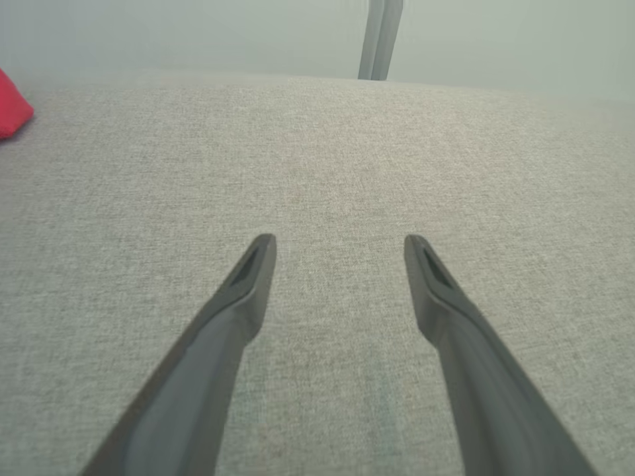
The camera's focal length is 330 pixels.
Prompt: how far away is pixel (43, 330) from the camera in this shot
I need it in cm. Roughly is fine. Leave out the unit.
Response: 13

Prompt: Compare the depth of pixel (24, 359) and pixel (464, 207). Which is farther?
Response: pixel (464, 207)

Prompt: Could you figure out which of pixel (290, 364) and pixel (401, 80) is farther away?
Response: pixel (401, 80)

Prompt: How far from the camera would you say pixel (626, 214) is in cm? Roughly is fine. Leave out the unit.
Response: 22

Prompt: Give me the depth of pixel (422, 152). I need it in cm. Roughly is fine. Leave out the unit.
Response: 24

Prompt: In the actual world, pixel (422, 152) is how far from pixel (43, 330) in cm? Roughly is fine. Leave out the unit.
Response: 24

